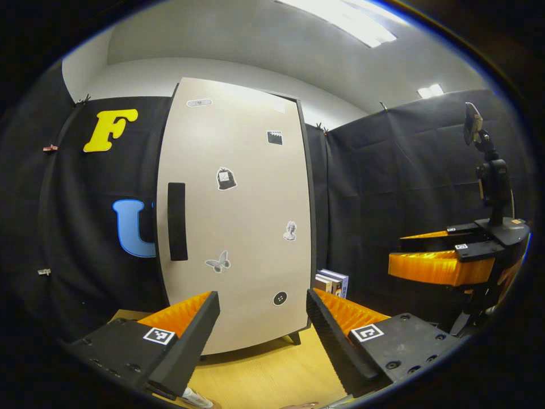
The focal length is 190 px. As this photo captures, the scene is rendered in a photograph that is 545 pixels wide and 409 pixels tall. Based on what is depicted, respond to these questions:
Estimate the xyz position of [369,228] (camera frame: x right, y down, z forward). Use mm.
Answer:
(668, 184, 1107)

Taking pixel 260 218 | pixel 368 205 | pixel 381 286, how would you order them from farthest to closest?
pixel 368 205
pixel 381 286
pixel 260 218

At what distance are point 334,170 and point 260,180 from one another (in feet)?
4.208

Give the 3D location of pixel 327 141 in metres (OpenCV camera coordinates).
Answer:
(0.530, -0.669, 1.569)

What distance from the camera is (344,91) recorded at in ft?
6.392

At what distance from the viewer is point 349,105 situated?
84.31 inches

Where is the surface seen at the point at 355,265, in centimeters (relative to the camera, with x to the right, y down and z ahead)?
(60.6, 49.2, 114.4)

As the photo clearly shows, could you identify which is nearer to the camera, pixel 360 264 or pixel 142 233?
pixel 142 233

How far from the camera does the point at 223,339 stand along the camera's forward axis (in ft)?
0.843

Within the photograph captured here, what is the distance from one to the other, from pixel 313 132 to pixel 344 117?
0.917 metres

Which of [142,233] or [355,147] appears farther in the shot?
[355,147]

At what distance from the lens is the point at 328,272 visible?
0.741 metres

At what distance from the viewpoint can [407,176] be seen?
91.0 cm

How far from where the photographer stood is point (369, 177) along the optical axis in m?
1.160

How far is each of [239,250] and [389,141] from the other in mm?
1272

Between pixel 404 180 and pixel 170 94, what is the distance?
1.653 m

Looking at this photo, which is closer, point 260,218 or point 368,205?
point 260,218

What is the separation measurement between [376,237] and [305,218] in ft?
2.947

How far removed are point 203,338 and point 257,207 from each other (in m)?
0.278

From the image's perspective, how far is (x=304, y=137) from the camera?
0.466 metres

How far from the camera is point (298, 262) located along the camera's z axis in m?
0.393

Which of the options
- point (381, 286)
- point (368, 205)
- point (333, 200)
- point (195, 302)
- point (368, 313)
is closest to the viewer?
point (368, 313)

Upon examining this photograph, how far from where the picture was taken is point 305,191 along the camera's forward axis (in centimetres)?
43.5
